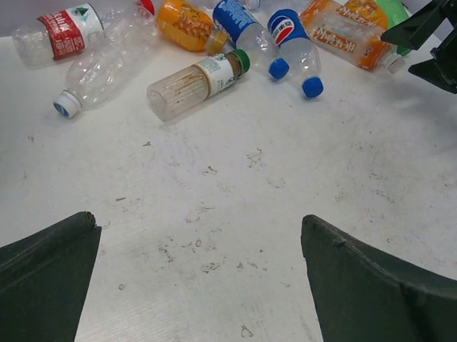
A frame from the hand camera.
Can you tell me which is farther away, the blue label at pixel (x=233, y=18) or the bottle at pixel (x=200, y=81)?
the blue label

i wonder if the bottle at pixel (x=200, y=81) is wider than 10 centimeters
no

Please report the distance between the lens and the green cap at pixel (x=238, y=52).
53.6 centimeters

